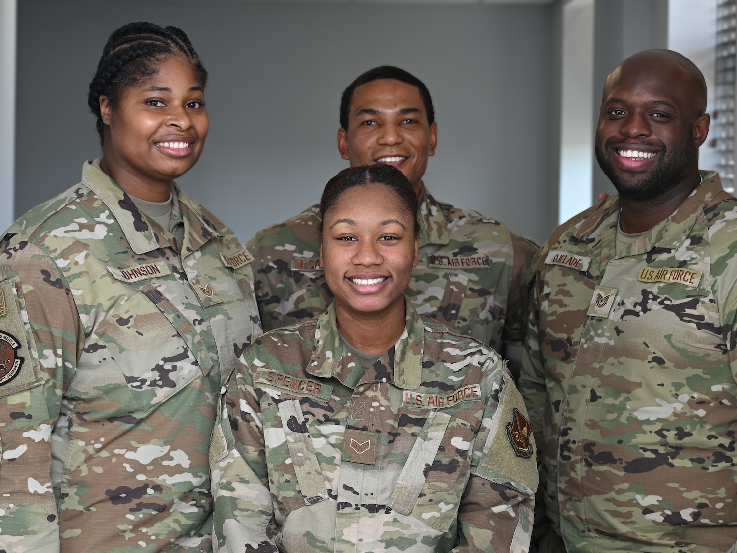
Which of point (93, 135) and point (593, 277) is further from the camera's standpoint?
point (93, 135)

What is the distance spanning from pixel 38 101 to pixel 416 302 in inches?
244

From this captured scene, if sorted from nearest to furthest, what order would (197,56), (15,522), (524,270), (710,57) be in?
(15,522) < (197,56) < (524,270) < (710,57)

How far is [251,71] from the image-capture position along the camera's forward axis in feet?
24.6

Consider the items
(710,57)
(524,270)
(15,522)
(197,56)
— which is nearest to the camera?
(15,522)

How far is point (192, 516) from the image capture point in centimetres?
170

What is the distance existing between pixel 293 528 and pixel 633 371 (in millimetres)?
858

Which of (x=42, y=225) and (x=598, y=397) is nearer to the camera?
(x=42, y=225)

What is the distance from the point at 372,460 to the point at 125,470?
1.65 ft

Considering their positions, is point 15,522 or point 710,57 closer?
point 15,522

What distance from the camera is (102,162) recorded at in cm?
184

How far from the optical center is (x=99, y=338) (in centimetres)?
163

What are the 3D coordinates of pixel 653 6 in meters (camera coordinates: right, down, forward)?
(1.62, -1.54, 4.57)

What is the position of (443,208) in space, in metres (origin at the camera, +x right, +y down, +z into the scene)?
(0.23, -0.21, 2.49)

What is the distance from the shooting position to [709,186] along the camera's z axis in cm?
191

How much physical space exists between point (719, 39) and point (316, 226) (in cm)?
279

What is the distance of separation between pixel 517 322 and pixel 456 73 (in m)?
5.47

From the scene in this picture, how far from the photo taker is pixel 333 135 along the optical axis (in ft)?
25.0

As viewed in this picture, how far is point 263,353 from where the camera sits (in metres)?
1.66

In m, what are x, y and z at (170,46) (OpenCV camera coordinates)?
(-0.43, -0.50, 1.78)

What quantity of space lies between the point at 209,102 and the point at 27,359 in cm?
634

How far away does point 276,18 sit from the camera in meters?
7.44

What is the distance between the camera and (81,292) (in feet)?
5.24
